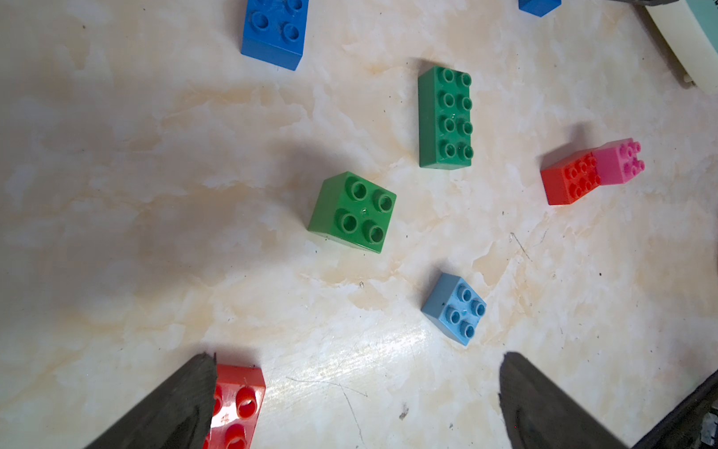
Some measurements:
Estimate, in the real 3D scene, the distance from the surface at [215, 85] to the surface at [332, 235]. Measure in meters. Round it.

0.10

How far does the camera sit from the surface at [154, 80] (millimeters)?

143

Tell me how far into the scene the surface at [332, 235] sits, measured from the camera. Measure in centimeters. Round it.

15

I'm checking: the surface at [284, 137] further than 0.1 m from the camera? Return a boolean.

true

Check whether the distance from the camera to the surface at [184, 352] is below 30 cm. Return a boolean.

true

